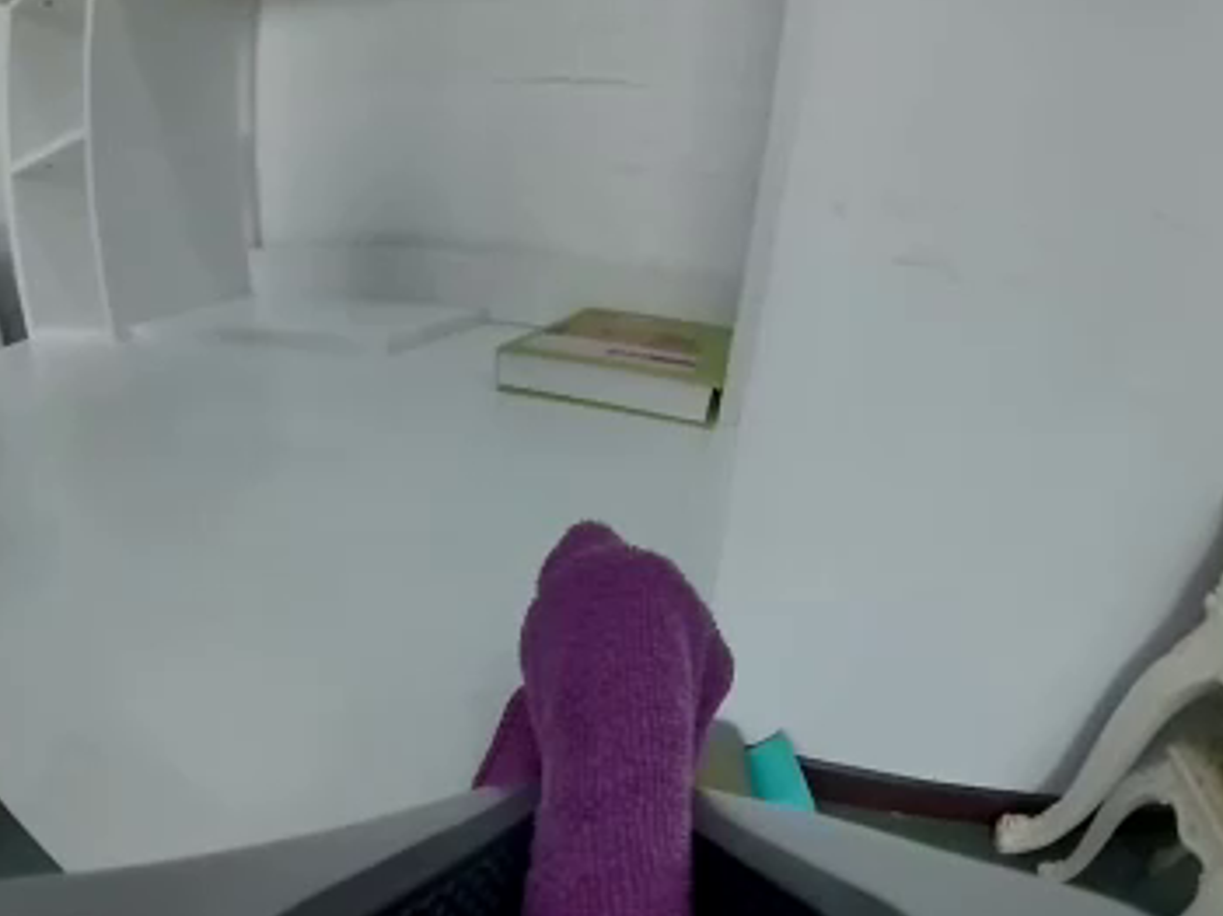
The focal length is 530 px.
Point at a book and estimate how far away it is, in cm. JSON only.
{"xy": [630, 361], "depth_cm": 36.4}
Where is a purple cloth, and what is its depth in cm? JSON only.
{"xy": [630, 666], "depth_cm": 9.0}
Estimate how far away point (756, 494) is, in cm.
66.2
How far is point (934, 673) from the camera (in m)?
0.730
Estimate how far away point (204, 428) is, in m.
0.290
